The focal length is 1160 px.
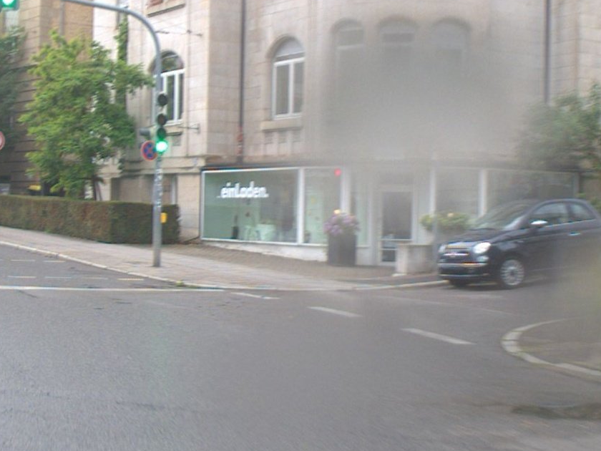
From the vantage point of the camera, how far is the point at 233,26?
32.9 metres

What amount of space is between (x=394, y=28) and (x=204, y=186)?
291 inches

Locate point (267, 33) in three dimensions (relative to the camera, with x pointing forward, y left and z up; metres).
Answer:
(32.09, 0.93, 5.11)

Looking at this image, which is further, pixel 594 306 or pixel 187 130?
pixel 187 130

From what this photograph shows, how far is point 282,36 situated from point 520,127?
6.92m

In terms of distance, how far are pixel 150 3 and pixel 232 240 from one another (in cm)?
799

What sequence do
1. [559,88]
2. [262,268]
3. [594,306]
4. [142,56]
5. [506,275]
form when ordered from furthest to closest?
[142,56], [559,88], [262,268], [506,275], [594,306]

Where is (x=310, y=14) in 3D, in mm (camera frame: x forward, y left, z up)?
(30393, -254, 5308)

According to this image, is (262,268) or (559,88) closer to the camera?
(262,268)

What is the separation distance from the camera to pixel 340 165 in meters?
27.6

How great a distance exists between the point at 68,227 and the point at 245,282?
12721 mm

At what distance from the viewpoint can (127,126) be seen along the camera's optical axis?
3577cm

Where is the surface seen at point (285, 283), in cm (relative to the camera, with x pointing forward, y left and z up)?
(2230, 29, -107)

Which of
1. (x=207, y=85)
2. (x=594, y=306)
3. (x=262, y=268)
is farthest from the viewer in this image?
(x=207, y=85)

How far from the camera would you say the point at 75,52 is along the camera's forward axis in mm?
37806

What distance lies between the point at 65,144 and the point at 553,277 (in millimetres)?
18058

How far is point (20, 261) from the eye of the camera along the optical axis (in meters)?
26.8

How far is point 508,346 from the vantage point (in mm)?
13047

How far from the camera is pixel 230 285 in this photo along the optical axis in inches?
870

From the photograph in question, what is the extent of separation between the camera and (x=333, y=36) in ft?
94.5

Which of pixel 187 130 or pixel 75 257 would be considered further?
pixel 187 130

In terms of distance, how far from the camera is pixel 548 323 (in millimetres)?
15880

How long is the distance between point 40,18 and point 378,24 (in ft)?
72.5
